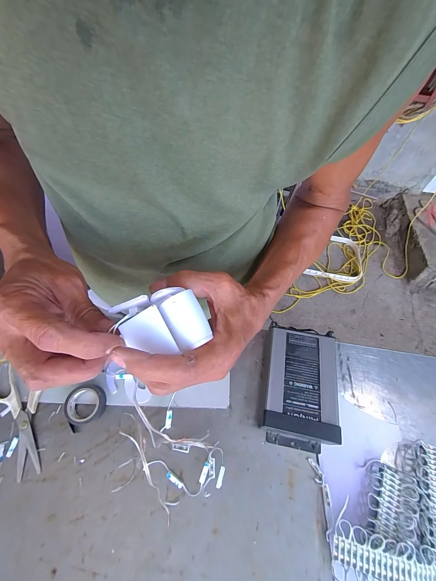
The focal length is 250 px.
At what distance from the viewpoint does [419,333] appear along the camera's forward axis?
1341 mm

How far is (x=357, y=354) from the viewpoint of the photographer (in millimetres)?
473

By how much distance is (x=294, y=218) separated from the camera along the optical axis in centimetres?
33.9

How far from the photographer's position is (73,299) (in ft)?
0.655

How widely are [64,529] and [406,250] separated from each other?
1.890 meters

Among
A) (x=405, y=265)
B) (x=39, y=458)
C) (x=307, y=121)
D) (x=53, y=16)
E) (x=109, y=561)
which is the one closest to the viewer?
(x=53, y=16)

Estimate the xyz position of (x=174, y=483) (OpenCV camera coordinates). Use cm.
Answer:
(-6.2, 27.8, 35.6)

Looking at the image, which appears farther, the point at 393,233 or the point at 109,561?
the point at 393,233

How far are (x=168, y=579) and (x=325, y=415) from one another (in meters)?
0.292

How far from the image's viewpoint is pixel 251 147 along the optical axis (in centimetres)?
20.0

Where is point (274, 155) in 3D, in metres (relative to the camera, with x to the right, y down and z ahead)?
(0.048, -0.115, 0.211)

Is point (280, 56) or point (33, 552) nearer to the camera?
point (280, 56)

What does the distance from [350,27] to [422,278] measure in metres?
1.658

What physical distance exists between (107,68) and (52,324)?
0.530 ft

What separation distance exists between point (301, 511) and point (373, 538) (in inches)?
3.43

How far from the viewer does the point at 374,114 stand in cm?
17.9

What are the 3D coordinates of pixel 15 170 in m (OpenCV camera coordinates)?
(-0.242, -0.144, 0.296)

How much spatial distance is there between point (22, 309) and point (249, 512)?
1.285 feet

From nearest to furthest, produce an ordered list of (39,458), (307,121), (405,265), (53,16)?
(53,16)
(307,121)
(39,458)
(405,265)

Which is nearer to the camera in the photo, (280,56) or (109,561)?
(280,56)

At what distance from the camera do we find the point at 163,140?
18.5cm

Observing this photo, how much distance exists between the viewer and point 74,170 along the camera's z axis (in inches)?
9.17

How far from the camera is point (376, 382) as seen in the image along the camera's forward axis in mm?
445
